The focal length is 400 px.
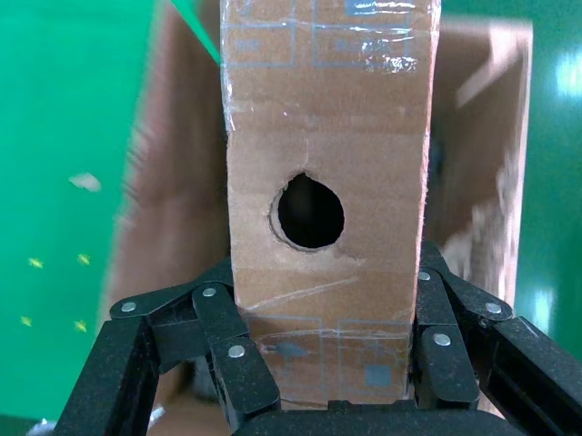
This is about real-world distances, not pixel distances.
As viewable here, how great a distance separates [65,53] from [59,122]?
0.270ft

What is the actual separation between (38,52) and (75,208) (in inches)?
7.52

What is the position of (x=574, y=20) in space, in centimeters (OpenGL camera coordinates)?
(33.2, 23.3, -43.6)

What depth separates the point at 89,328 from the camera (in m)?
0.511

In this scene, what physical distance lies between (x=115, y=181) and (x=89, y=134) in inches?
2.52

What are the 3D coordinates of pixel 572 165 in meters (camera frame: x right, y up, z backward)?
(0.335, 0.063, -0.443)

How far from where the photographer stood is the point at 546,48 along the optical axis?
44.0 cm

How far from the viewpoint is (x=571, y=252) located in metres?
0.448

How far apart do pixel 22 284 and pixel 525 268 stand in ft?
2.025

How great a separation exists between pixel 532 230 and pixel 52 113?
59.5 cm

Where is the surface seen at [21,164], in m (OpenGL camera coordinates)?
(-0.326, 0.065, -0.509)

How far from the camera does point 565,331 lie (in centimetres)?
45.1

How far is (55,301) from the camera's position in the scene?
0.514 m

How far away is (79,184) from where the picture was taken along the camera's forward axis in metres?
0.503

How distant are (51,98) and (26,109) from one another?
0.033 meters

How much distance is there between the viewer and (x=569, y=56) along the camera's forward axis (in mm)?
438

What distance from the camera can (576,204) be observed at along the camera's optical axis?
1.458 feet

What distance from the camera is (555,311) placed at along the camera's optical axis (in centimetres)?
45.2
